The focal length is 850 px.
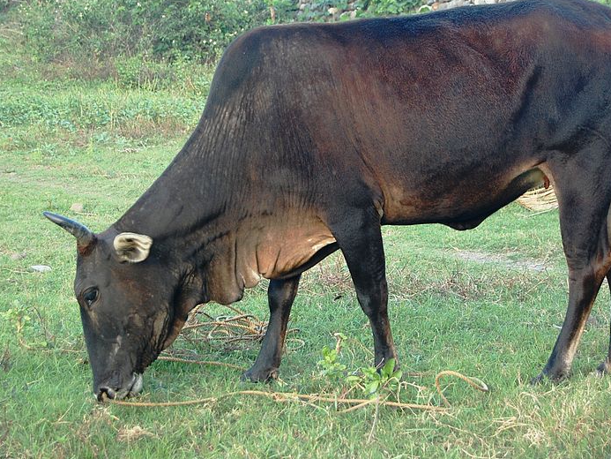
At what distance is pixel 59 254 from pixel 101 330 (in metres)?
3.21

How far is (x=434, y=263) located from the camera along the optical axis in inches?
280

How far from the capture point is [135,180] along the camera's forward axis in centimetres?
1012

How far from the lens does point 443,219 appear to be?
15.6 feet

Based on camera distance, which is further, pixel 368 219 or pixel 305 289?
pixel 305 289

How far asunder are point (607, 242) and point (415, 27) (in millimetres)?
1633

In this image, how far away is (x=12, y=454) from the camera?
12.4ft

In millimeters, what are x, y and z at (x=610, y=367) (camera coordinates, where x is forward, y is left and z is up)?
(4715, -1705, -771)

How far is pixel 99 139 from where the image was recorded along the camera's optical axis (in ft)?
39.0

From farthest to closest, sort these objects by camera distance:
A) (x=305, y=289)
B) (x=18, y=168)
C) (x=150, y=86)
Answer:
1. (x=150, y=86)
2. (x=18, y=168)
3. (x=305, y=289)

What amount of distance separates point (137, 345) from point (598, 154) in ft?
8.57

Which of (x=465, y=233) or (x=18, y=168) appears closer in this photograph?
(x=465, y=233)

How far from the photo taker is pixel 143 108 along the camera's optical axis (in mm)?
13122

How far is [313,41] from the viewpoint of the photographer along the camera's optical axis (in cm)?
461

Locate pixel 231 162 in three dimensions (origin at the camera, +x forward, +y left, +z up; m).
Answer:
(4.53, 0.39, 0.35)

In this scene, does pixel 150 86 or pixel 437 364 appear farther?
pixel 150 86

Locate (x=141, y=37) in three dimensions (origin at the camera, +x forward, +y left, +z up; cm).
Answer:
(1661, 316, 369)

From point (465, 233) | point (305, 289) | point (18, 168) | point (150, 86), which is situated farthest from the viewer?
point (150, 86)

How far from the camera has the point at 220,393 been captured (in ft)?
14.7

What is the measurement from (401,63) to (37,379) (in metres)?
2.61

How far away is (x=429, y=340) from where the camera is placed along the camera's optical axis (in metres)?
5.36

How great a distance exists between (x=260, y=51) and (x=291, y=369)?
1.82 metres

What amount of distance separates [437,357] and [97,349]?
1932 mm
